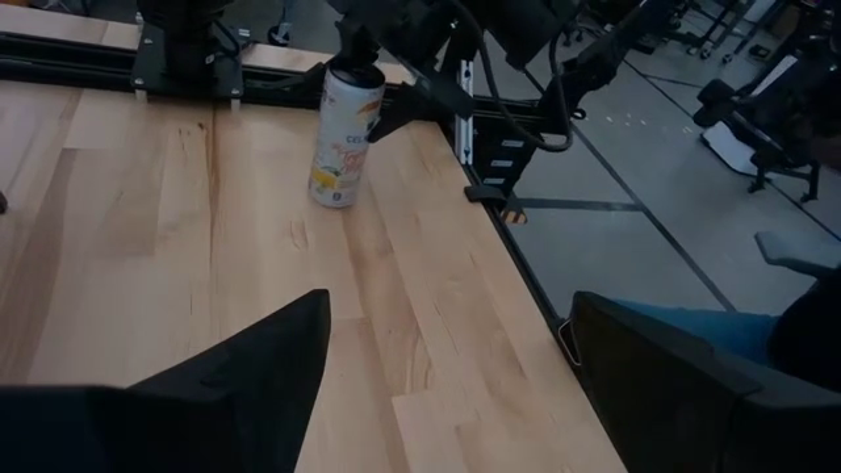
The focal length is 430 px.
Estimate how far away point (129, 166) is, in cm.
44.7
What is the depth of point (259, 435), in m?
0.07
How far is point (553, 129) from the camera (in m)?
0.81
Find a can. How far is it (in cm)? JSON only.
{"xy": [355, 83], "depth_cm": 40.3}
